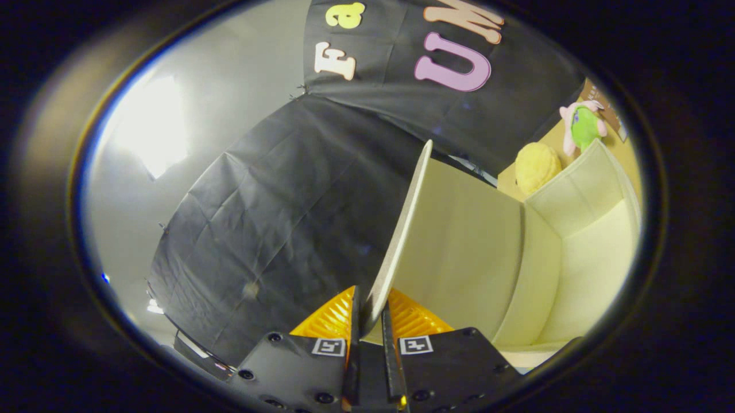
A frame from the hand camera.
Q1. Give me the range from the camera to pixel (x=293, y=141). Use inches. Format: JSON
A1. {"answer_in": 32.6}

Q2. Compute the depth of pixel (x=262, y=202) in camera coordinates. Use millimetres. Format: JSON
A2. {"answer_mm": 665}

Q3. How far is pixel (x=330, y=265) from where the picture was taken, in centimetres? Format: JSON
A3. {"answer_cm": 59.4}

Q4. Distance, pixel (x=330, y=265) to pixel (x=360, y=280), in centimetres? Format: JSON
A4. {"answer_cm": 11.3}

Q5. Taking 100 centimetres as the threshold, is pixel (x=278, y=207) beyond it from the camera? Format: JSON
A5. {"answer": false}

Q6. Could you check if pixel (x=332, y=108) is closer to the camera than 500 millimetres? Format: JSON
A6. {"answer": false}

